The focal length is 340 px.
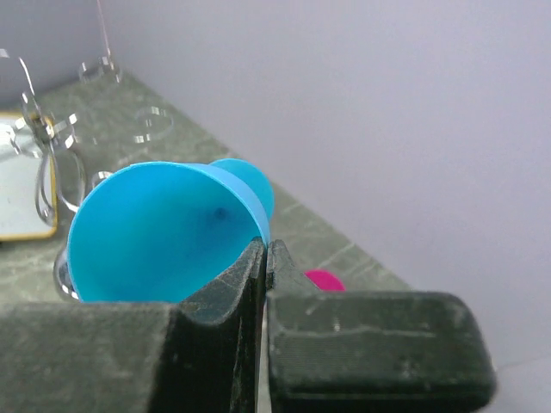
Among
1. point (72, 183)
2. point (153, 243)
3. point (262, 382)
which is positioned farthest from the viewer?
point (72, 183)

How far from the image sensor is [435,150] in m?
0.52

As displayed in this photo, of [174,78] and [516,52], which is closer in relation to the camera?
[516,52]

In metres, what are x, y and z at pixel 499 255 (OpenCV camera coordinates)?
(0.355, 0.083, 0.547)

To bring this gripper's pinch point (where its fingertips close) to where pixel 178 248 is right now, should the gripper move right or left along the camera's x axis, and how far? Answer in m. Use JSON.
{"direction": "left", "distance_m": 0.055}

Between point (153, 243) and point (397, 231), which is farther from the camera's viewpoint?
point (397, 231)

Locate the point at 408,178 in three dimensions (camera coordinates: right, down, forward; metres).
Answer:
(0.216, -0.043, 0.576)

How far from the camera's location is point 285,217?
753 mm

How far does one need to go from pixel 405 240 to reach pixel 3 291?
0.70m

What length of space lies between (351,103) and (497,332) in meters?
0.52

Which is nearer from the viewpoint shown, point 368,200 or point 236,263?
point 236,263

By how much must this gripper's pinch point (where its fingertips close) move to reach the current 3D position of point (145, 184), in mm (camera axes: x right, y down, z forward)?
(-64, -26, 15)

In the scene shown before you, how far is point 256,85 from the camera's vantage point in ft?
2.18

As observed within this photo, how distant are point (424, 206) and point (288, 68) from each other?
1.114 ft

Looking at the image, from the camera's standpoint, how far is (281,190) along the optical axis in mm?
794

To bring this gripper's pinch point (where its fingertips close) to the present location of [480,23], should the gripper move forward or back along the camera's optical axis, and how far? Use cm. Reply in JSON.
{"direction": "forward", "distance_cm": 24.7}

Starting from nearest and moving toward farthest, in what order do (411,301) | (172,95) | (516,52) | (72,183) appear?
(411,301), (516,52), (72,183), (172,95)

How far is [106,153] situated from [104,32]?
36.0cm

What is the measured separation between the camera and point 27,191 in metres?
0.57

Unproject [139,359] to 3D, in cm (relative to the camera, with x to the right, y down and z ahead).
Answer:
(-1.3, 1.4, 3.1)

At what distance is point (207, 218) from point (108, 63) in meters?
0.92

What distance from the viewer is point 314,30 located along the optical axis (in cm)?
52.6

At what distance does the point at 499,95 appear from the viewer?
42.1cm

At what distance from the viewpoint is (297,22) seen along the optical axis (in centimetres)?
53.5

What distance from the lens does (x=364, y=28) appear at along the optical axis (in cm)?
47.9

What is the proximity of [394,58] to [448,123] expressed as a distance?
0.12m

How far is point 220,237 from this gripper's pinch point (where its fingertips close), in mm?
63
